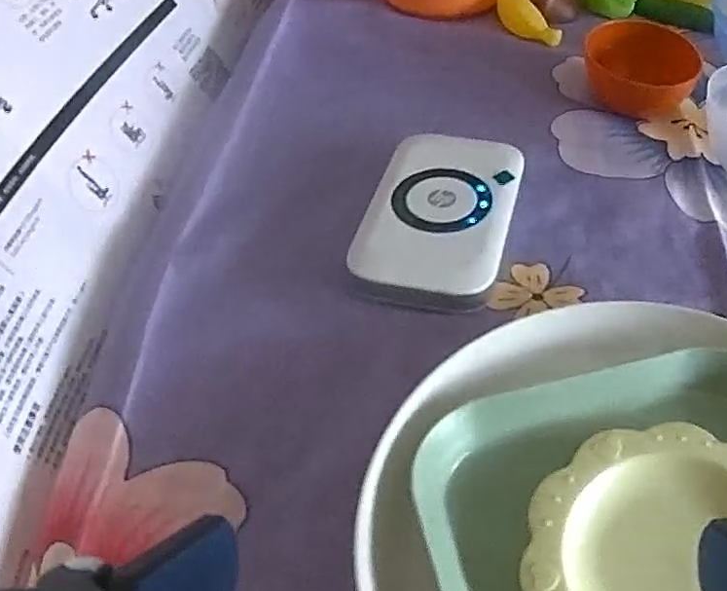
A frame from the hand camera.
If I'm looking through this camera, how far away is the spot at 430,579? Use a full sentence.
The range from the camera to the spot at 430,579 is 205 millimeters.
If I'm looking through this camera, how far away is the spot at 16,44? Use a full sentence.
The range from the camera to the spot at 16,44 is 337 millimeters.
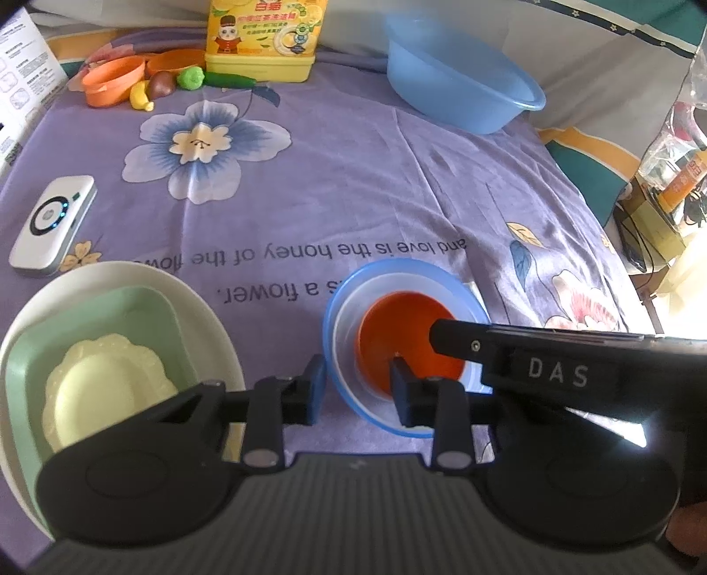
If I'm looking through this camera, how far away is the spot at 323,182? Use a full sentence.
The range from the camera to the spot at 323,182 is 285 millimeters.
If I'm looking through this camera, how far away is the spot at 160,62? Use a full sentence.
The range from the camera to the spot at 160,62 is 329 millimeters.
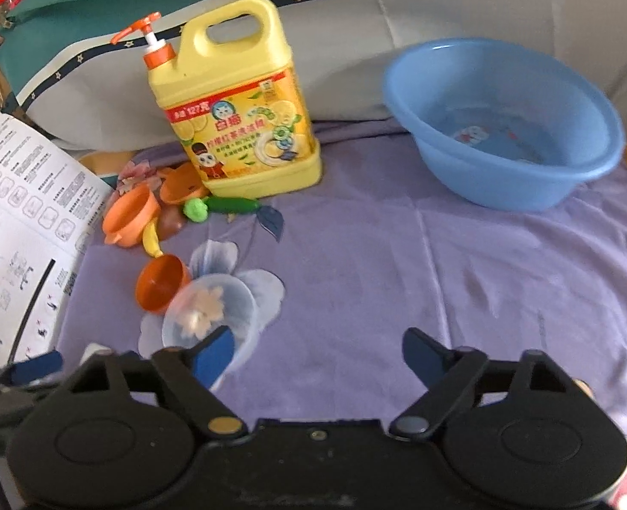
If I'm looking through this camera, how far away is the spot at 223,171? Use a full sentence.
The range from the camera to the spot at 223,171 is 347 millimeters.
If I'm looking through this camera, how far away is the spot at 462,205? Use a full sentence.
The range from the camera to the spot at 462,205 is 297 millimeters.
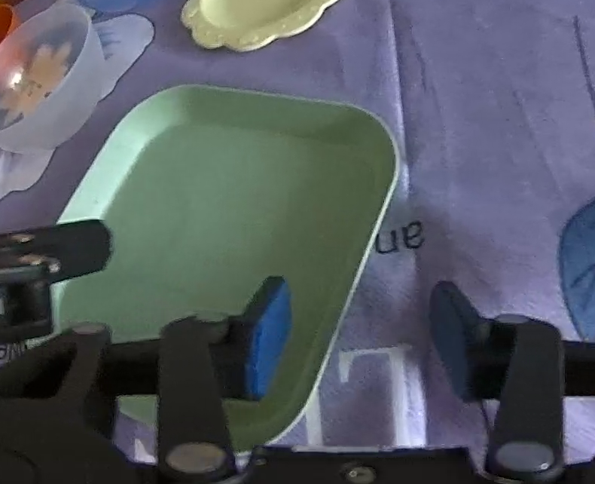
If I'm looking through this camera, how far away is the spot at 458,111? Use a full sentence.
The range from the camera to the spot at 458,111 is 213 millimeters.
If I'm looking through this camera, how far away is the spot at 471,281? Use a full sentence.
The range from the camera to the spot at 471,281 is 175 millimeters.
